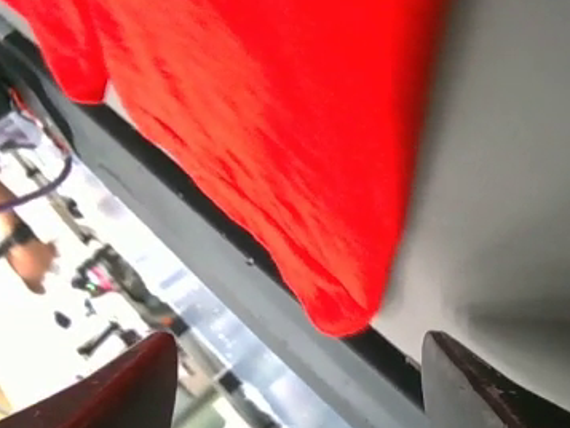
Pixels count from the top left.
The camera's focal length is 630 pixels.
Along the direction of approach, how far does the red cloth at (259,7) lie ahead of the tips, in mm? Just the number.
26
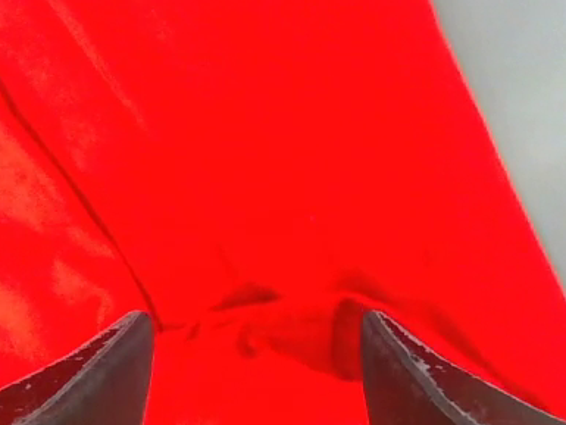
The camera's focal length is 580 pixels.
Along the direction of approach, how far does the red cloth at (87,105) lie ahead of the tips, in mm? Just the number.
51
